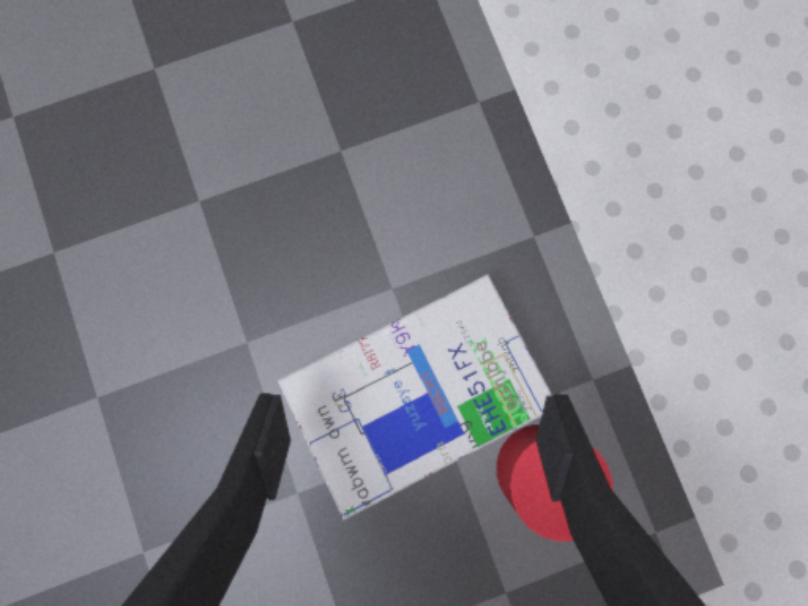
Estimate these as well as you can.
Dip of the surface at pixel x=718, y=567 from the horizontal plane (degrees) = 5 degrees
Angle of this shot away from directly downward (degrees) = 6 degrees
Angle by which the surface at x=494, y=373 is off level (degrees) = 0 degrees
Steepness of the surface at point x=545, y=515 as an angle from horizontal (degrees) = 0 degrees
